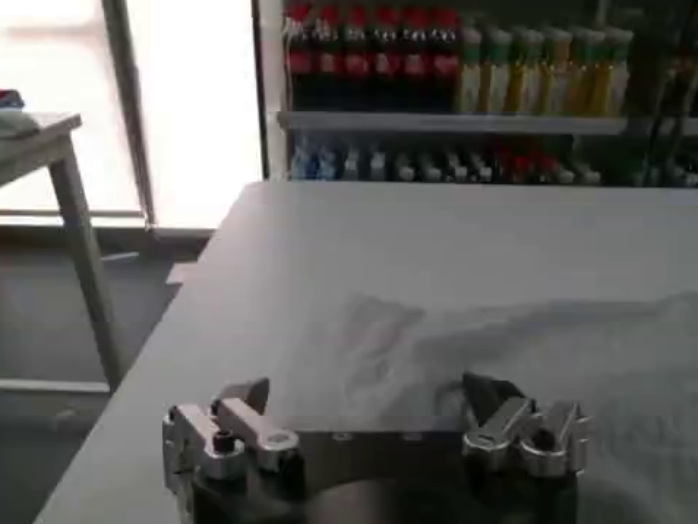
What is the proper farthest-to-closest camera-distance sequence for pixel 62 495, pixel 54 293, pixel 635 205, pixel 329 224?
pixel 54 293, pixel 635 205, pixel 329 224, pixel 62 495

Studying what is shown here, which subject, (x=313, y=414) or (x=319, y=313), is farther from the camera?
(x=319, y=313)

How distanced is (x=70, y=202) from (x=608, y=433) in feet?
3.306

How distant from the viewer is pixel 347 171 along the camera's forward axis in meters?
1.298

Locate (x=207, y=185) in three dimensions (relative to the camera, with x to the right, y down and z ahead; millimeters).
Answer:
(-600, -324, 2031)

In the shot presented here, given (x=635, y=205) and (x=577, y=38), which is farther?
(x=577, y=38)

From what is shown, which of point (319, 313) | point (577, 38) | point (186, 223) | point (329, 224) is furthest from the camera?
point (186, 223)

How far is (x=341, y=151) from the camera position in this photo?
4.723 feet

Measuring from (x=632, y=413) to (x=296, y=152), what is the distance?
134.8 cm

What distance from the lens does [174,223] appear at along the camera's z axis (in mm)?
2119

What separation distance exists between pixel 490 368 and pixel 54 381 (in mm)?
1541

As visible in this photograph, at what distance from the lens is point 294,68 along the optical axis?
1209 millimetres

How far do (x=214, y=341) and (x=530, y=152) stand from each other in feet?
4.169

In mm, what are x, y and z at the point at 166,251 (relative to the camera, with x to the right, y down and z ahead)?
(-834, -50, 2182)

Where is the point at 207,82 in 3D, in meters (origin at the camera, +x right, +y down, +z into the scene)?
(-0.544, -0.686, 1.843)

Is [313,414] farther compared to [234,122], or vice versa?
[234,122]

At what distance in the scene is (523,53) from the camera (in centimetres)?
120.6

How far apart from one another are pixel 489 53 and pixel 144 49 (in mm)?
1292

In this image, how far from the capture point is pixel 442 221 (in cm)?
45.8

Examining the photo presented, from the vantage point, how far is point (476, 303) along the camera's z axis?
33.2 centimetres

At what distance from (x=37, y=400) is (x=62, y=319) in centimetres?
43.1

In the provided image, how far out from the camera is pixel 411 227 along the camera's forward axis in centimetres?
44.3

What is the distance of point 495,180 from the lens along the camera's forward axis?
1342mm
